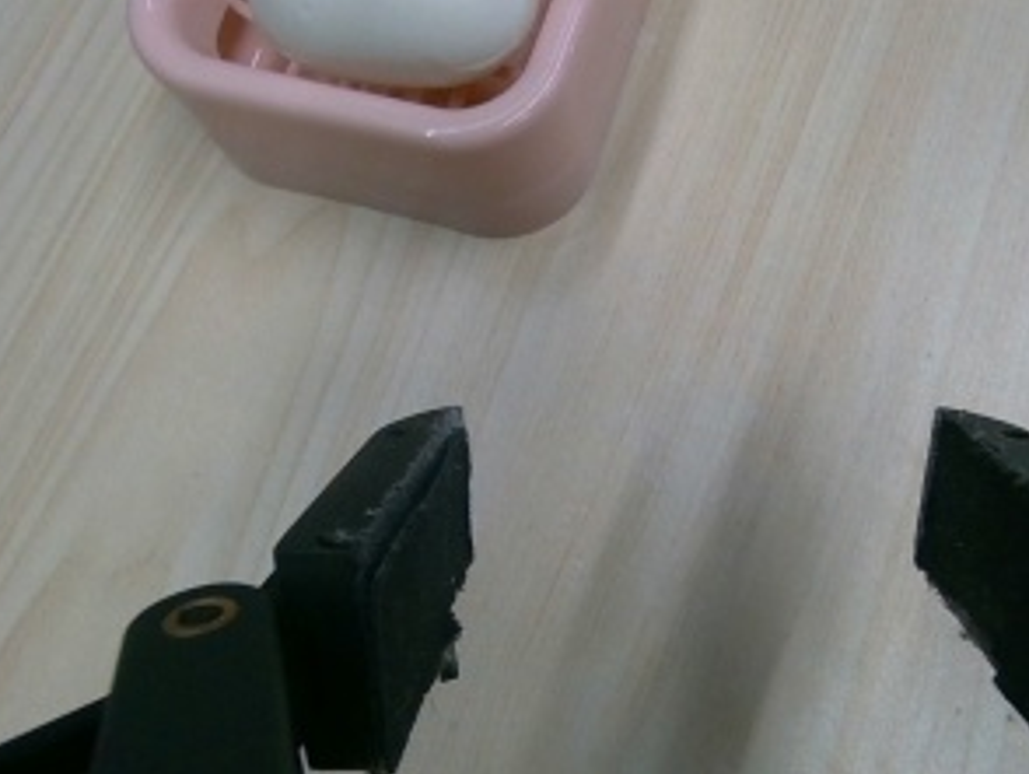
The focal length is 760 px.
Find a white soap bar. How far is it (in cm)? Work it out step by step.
Pixel: (376, 36)
Opposite edges: (274, 40), (523, 40)
Size in the image = 523 - 274 = 249 px
True size ≈ 4.3 cm
Distance from the camera = focal length * true size / size in the image = 760 * 4.3 / 249 = 13.1 cm
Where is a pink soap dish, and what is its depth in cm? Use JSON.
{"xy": [474, 159], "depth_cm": 13.4}
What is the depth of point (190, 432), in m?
0.154
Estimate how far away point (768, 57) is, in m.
0.165
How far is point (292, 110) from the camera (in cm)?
13.3
